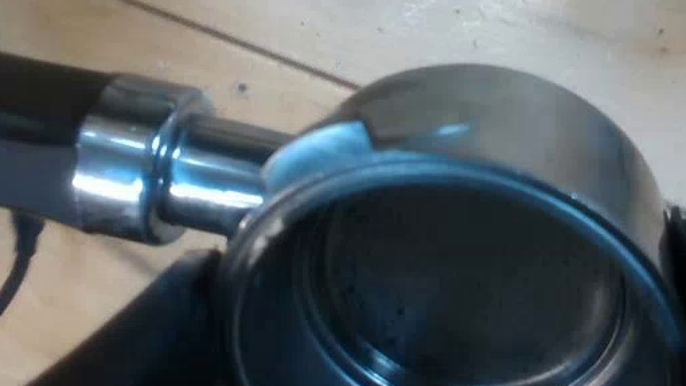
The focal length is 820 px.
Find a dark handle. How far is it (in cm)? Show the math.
Position in the image: (45, 98)
Edges: (24, 210), (53, 65)
Span in pixels = √((53 - 24)² + (210 - 65)²) = 148 px
Physical span ≈ 2.3 cm
Distance from the camera = focal length · physical span / span in pixels = 820 · 2.3 / 148 = 12.7 cm
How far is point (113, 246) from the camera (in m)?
0.373
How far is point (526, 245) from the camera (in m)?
0.119
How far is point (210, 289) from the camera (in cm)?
9.8
